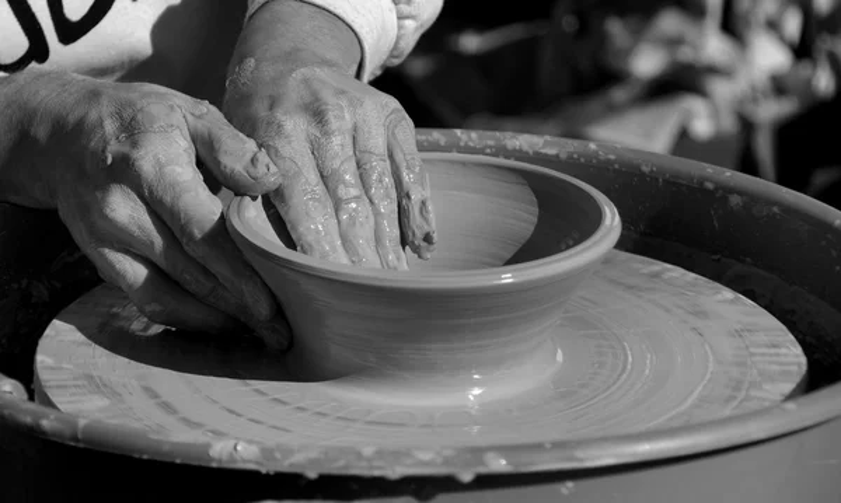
Along the viewing direction, how far away is point column 421, row 380? [centimetres] Round it.

84 cm

Find out if the spinning wheel disc is farther than 200 cm from the camera

no

how far away is point column 83, row 334 from the camera in this shot
[centimetres] Round it.

89 cm

From the camera's point of view, how much farther is point column 297, row 28 than point column 499, row 359? [centimetres] Round it.

14 cm

Judging from the image, how far is the spinning wheel disc near column 592, row 386 from point column 297, row 28? [centimetres] Round it.

27 cm

